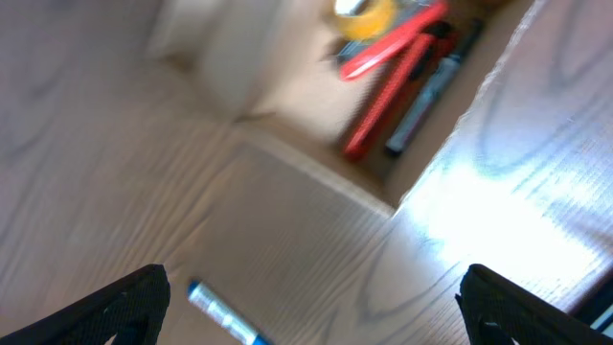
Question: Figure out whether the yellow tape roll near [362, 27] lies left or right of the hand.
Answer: right

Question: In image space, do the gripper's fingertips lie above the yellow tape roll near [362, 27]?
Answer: no

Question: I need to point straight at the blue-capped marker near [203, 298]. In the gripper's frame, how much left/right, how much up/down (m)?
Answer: left 0.126m / down 0.225m

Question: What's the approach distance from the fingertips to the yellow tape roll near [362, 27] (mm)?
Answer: 220mm

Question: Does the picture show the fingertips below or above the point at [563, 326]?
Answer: above

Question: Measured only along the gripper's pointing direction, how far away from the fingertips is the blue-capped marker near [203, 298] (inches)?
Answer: 7.7in

